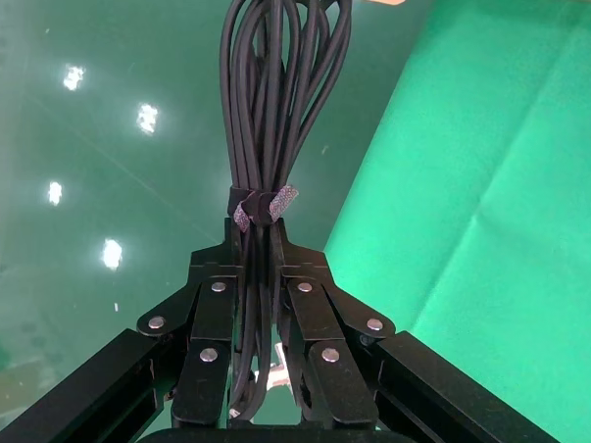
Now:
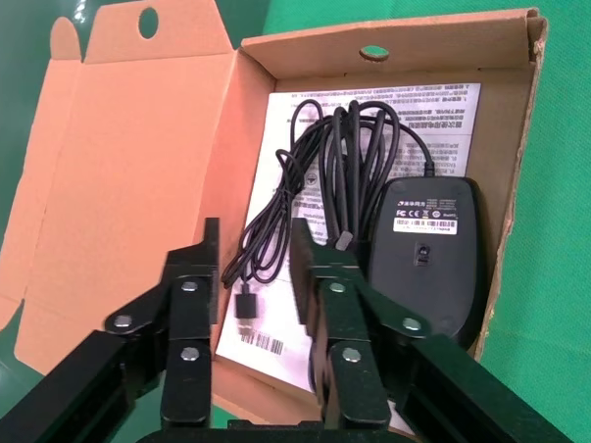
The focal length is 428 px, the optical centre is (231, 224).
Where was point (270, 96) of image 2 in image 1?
out of view
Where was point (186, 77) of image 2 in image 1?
out of view
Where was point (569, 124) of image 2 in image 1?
out of view
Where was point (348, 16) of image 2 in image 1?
out of view
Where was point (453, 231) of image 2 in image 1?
out of view
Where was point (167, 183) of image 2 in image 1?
out of view
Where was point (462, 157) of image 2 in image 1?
out of view
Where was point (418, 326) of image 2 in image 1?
on the gripper
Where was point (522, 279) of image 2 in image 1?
out of view
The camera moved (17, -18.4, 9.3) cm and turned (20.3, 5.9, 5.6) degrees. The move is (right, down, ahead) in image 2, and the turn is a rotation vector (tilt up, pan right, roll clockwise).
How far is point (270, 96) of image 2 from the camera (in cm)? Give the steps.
In image 1: out of view, so can't triangulate
Estimated depth ≈ 30.9 cm
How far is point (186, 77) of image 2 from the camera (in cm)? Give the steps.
In image 1: out of view, so can't triangulate
Estimated depth ≈ 30.5 cm
